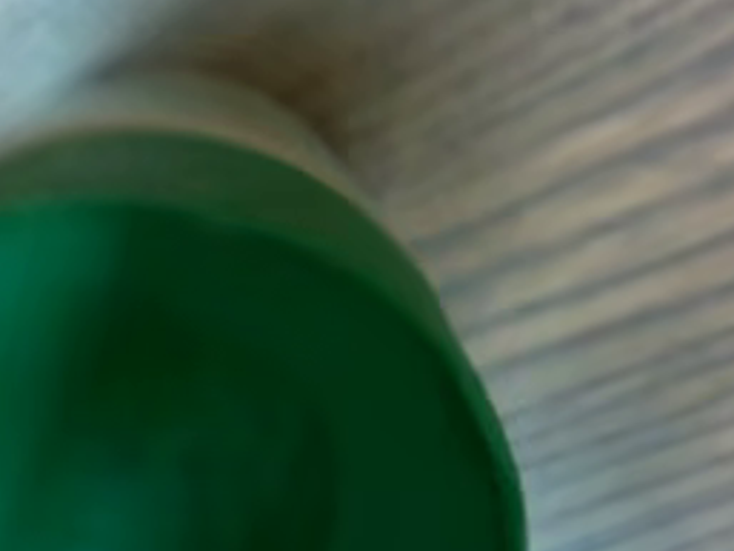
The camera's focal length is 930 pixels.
- far object the point at 155,306 vs the point at 472,229: point at 472,229
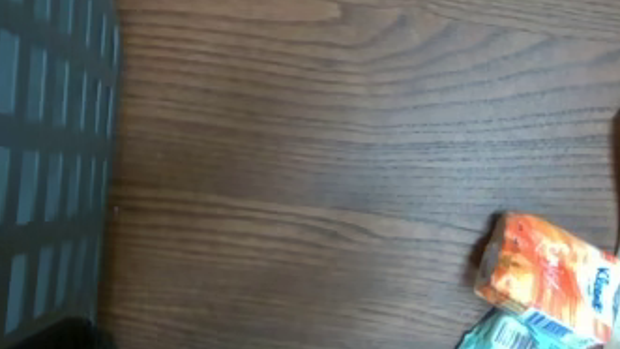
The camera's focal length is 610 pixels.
- far object the point at 602,297 vs the point at 40,98: point at 602,297
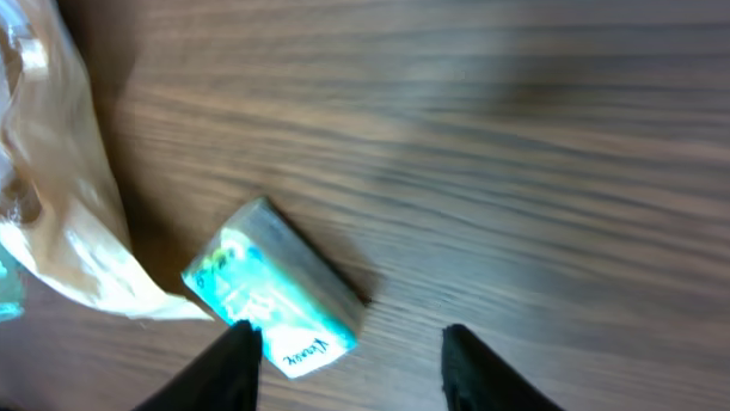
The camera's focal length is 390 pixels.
- far object the point at 584,37 vs the point at 41,142: point at 41,142
